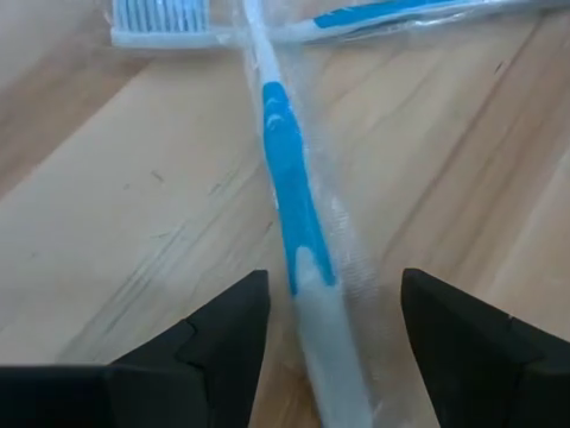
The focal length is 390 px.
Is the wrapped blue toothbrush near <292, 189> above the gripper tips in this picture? yes
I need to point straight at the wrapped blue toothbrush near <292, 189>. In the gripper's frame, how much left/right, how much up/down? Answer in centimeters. left: 1.3 centimeters, then up: 2.6 centimeters
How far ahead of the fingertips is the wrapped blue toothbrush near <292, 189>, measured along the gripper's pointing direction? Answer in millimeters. about 8 millimeters
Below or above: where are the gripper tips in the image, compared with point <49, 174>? below
